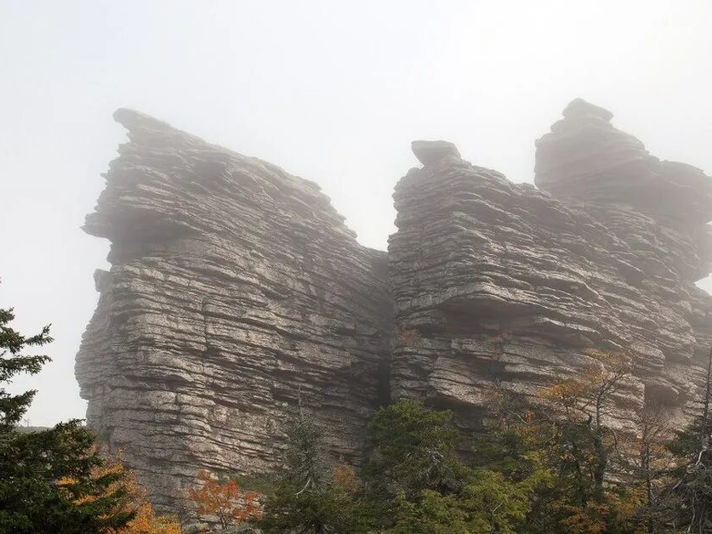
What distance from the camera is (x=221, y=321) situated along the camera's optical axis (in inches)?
1691

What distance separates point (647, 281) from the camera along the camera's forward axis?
53788mm

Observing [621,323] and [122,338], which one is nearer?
[122,338]

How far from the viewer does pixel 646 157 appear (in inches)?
2410

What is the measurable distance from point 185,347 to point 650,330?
129ft

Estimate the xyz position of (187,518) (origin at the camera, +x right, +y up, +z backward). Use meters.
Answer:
(-10.69, -15.94, -33.57)

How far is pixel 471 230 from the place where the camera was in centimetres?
4800

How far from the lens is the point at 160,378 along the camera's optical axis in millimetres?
38095

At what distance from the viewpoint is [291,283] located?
4992 cm

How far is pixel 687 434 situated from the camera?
21921 millimetres

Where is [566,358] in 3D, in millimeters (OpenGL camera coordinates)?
(16199, -7105, -44331)

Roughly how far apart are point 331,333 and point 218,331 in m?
11.6

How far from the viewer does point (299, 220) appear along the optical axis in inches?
2196

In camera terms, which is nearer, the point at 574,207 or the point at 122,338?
the point at 122,338

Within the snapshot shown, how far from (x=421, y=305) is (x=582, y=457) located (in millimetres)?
22819

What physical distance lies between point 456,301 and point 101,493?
36.3m

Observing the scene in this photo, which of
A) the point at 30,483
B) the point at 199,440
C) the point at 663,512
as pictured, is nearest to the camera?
the point at 30,483

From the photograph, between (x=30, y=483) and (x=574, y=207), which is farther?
(x=574, y=207)

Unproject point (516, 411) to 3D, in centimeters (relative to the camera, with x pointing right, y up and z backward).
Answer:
(1139, -1042, -4060)

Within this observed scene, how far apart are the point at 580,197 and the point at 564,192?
212 cm

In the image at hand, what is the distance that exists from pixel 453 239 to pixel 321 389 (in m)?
17.3

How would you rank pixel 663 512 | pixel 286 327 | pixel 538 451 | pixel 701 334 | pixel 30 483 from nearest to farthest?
pixel 30 483 → pixel 663 512 → pixel 538 451 → pixel 286 327 → pixel 701 334

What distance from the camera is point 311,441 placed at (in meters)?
23.3
